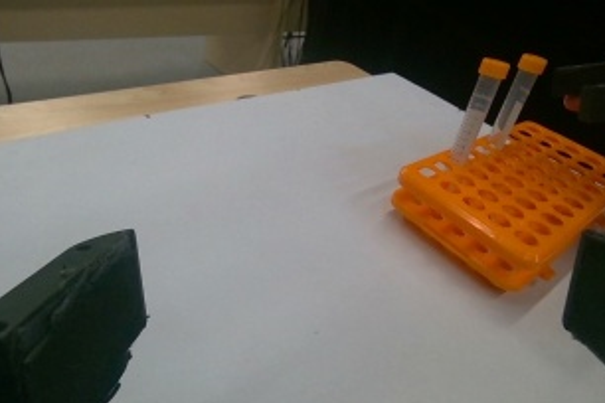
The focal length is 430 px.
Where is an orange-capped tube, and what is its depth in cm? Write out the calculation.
Position in the image: (493, 70)
Edges: (461, 163), (496, 60)
Apparent size = sqrt((496 - 461)**2 + (163 - 60)**2) = 109 px
Actual size ~ 8.3 cm
Distance = focal length * actual size / apparent size = 430 * 8.3 / 109 = 32.7 cm
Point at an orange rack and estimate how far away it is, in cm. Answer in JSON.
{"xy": [505, 206], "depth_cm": 33.1}
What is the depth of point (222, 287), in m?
0.278
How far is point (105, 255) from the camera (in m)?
0.077
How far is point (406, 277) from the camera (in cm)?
32.0
